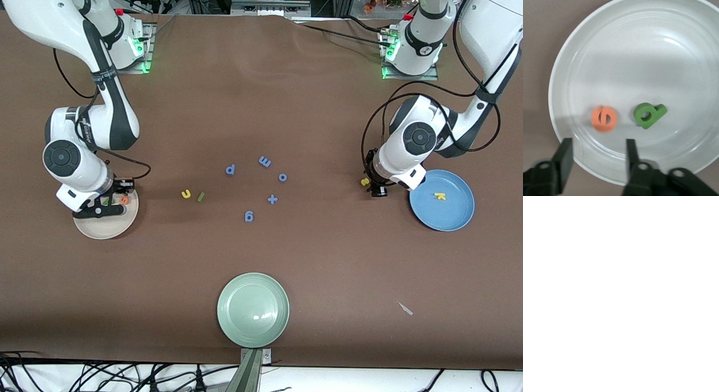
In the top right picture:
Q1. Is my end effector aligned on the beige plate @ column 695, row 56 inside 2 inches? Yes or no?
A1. no

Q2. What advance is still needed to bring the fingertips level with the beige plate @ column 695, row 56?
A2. 0.05 metres

